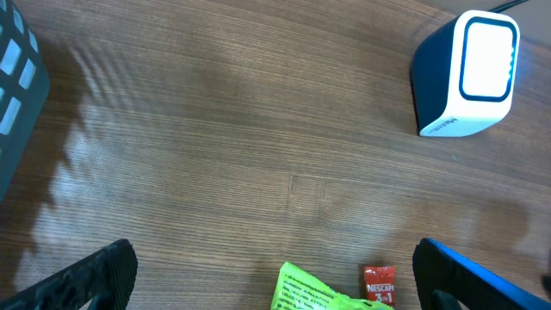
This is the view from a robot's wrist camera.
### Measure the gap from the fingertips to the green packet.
176 millimeters

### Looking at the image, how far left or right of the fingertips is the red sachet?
108 millimeters right

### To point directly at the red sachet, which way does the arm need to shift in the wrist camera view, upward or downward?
down

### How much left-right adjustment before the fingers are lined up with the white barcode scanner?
196 millimeters right

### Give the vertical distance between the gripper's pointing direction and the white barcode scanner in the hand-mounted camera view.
30 millimeters up

